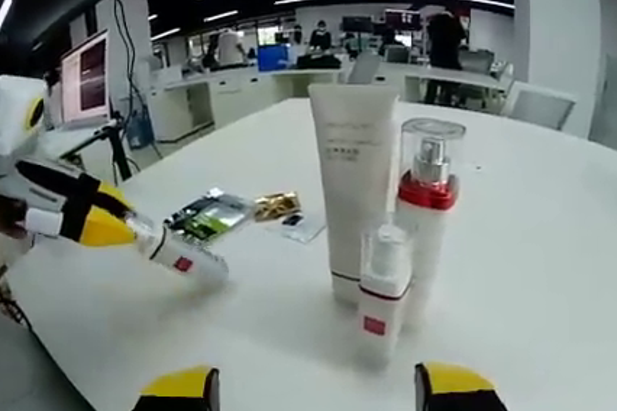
Query: I'm about to grab the short white bottle at pixel (387,242). How wide is it?
[A] 2.4 inches
[B] 1.1 inches
Result: B
Query: What is the distance between the red-collared pump bottle at pixel (429,184) and the short white bottle at pixel (387,242), measured point to point?
[A] 2.1 inches
[B] 3.9 inches
Result: A
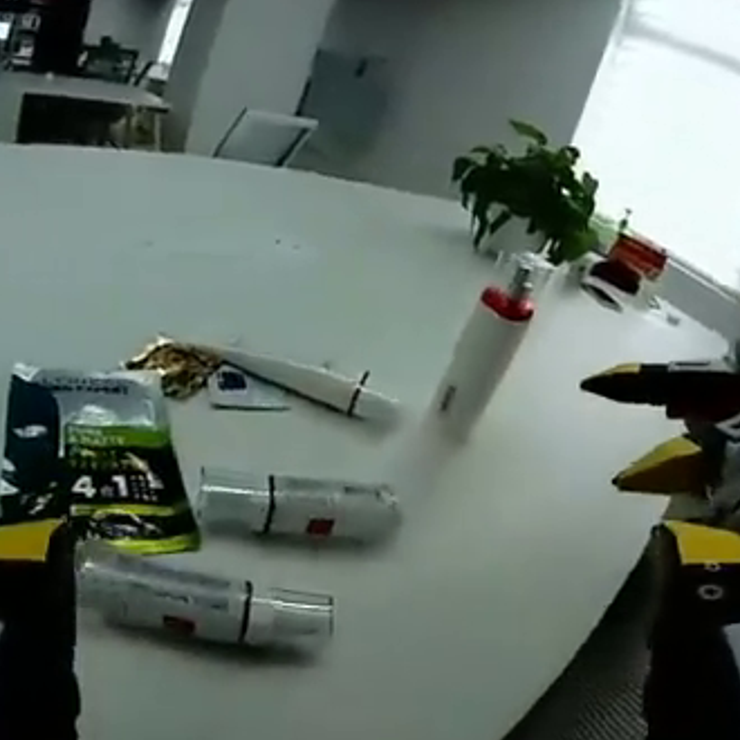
Query: I'm about to grab the white bottle at pixel (485,348). How wide is it?
[A] 1.8 inches
[B] 0.8 inches
Result: A
Query: What is the distance between the white bottle at pixel (485,348) and the gold foil packet at pixel (182,364), measured point to point?
[A] 25.7 inches
[B] 9.7 inches
[C] 15.8 inches
Result: B
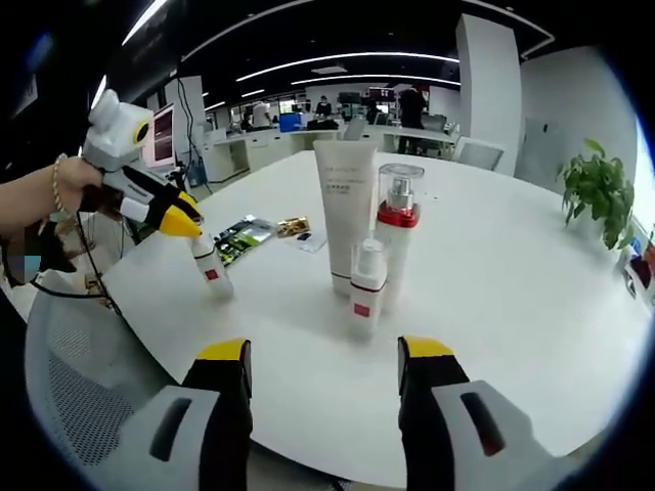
Query: What is the distance between the short white bottle at pixel (366,273) and the red-collared pump bottle at pixel (401,181), measured point to point?
[A] 1.5 inches
[B] 15.8 inches
[C] 7.2 inches
[D] 3.3 inches
Result: D
